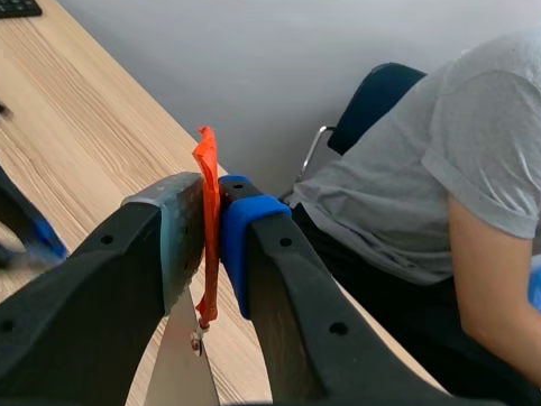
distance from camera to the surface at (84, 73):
63.7cm
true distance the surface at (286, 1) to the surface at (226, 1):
11.8cm
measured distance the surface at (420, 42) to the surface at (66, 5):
71.8cm
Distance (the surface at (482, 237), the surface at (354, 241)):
25.4cm
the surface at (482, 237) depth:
58.4cm
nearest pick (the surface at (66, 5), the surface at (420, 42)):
the surface at (66, 5)
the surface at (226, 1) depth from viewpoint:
82.7cm
